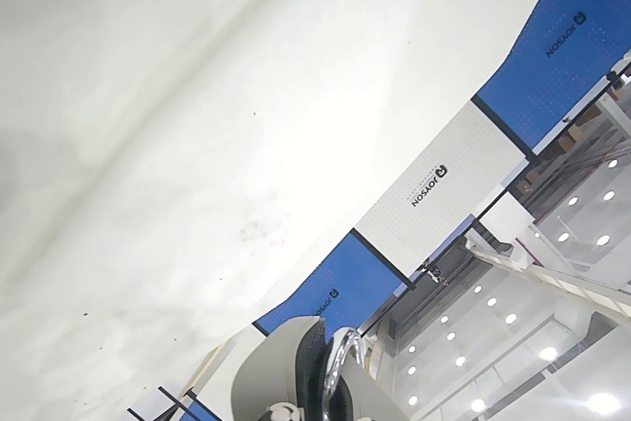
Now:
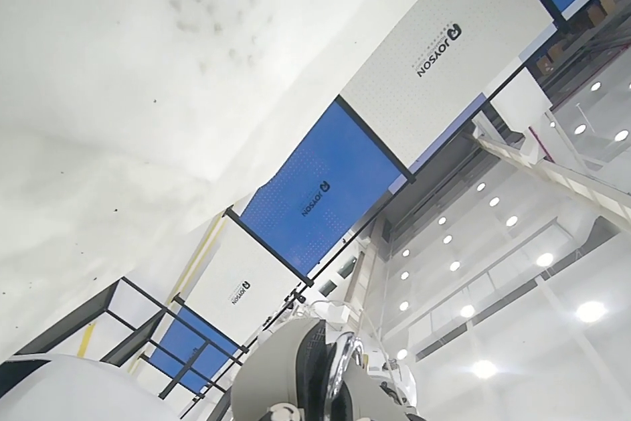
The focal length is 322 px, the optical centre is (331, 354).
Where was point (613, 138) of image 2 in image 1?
[596, 243]
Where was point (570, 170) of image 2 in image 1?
[559, 272]
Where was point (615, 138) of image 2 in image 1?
[598, 242]
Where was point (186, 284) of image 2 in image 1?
[199, 380]
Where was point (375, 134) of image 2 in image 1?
[378, 251]
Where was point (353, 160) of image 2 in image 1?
[359, 272]
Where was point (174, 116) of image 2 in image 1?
[228, 282]
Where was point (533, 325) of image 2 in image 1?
[547, 419]
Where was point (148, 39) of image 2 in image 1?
[222, 252]
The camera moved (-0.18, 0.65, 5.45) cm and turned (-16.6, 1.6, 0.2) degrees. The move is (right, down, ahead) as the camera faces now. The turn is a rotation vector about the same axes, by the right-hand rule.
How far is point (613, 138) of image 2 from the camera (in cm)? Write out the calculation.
Match in image 1: (596, 243)
Lens distortion: too large to triangulate
Estimated depth: about 844.8 cm
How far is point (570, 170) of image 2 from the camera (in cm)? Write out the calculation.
Match in image 1: (559, 272)
Lens distortion: too large to triangulate
Estimated depth: about 878.8 cm
